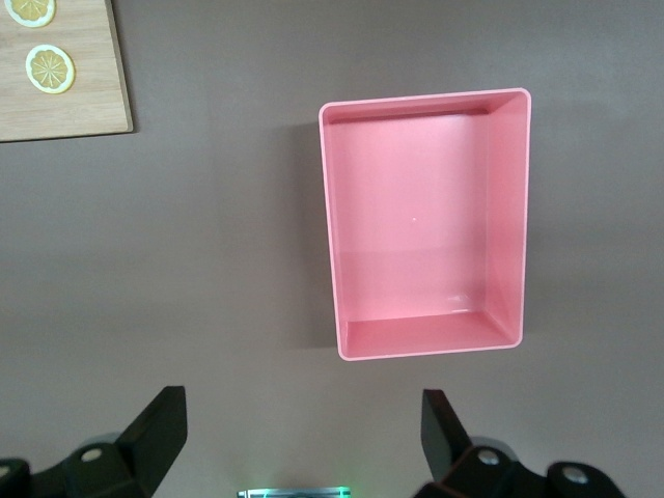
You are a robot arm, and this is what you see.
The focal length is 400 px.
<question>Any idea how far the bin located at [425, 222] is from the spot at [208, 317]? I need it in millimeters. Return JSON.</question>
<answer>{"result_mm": 356}</answer>
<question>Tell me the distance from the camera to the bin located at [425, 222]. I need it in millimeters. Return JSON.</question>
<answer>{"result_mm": 578}</answer>
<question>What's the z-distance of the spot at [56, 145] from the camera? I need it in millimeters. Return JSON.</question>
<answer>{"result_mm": 547}</answer>
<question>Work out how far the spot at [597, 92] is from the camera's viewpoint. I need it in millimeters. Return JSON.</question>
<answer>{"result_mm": 539}</answer>
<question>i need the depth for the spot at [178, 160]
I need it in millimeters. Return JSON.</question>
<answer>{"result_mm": 554}</answer>
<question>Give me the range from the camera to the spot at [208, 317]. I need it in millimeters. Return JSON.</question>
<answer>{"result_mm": 610}</answer>
